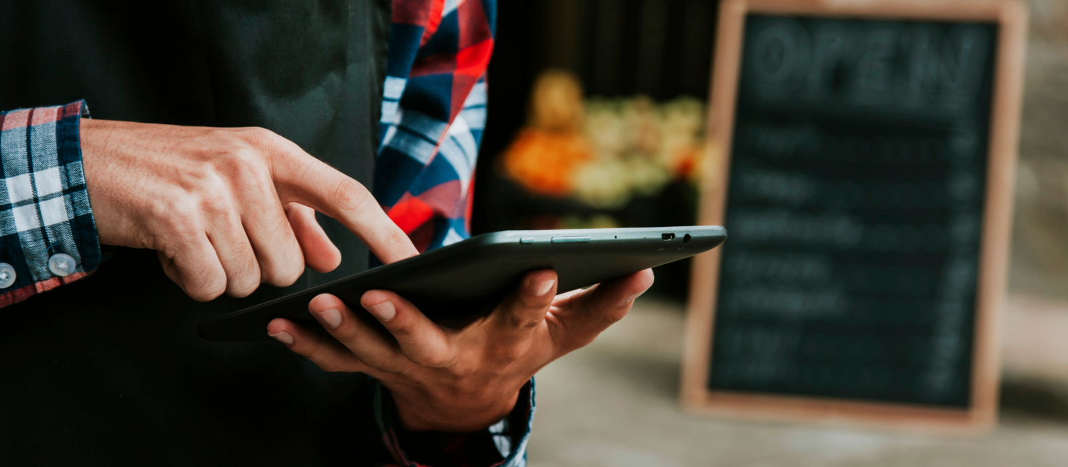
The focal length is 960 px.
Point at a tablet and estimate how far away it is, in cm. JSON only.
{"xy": [484, 273], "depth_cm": 42.3}
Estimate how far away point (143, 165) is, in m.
0.439
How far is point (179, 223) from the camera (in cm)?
43.3
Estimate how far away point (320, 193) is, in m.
0.449
